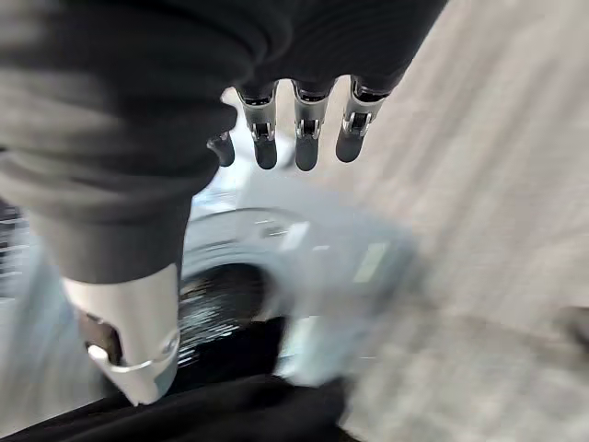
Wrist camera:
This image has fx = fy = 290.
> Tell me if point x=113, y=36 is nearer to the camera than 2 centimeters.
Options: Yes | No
No
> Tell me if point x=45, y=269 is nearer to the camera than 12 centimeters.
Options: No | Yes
No
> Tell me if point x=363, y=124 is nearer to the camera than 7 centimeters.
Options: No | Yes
No
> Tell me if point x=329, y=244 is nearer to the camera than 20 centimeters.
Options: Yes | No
No
